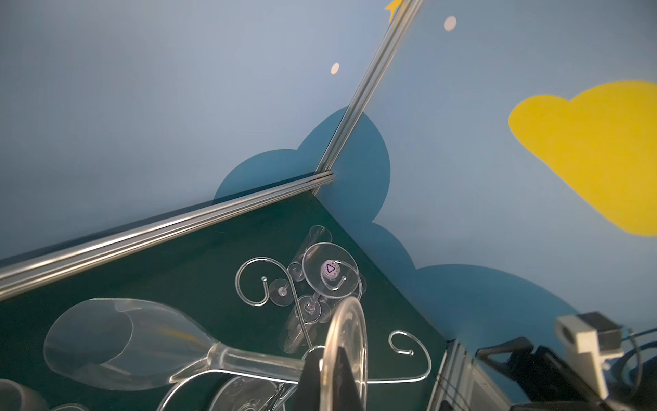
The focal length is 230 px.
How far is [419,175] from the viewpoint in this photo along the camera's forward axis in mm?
687

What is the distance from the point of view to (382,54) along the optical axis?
61.4 cm

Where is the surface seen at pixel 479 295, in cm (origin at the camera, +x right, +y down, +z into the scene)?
(47.2, 18.5, 69.5)

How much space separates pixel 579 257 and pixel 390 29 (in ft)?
2.217

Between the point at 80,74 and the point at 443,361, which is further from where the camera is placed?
the point at 443,361

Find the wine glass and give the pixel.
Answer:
[117, 341]

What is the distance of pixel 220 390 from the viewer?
42.3 centimetres

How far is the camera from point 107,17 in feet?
0.791

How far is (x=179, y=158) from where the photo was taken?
42.1 centimetres

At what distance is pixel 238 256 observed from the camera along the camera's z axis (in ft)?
1.953

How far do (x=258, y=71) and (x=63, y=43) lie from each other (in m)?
0.243

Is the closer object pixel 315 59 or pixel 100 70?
pixel 100 70

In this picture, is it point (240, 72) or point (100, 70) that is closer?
point (100, 70)

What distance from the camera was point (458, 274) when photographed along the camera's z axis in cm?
71.4

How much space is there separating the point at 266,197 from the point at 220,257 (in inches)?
7.54

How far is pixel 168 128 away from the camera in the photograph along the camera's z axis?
369mm

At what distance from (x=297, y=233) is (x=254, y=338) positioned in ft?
1.039

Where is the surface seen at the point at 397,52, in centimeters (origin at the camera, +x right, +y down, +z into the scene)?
(19.7, -44.1, 61.5)
